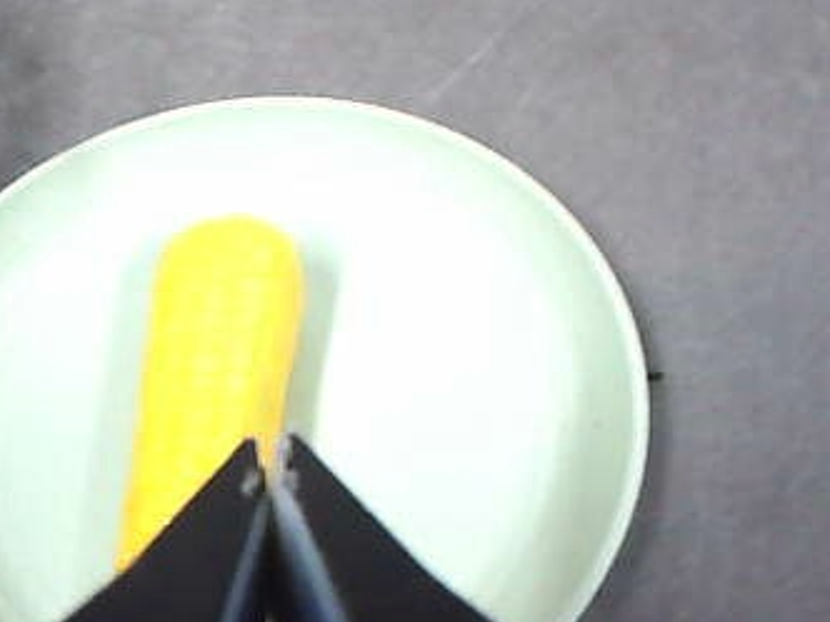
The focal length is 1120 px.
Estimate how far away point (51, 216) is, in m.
0.342
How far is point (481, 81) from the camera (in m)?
0.382
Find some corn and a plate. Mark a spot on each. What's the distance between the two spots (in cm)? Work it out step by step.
Corn: pixel (211, 368), depth ≈ 27.2 cm
Plate: pixel (478, 378), depth ≈ 30.4 cm
Difference across the image ≈ 7.1 cm
Depth difference = 30.4 - 27.2 = 3.2 cm
Total distance = √(difference across the image² + depth difference²) = √(7.1² + 3.2²) = 7.8 cm
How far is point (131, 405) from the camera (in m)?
0.311
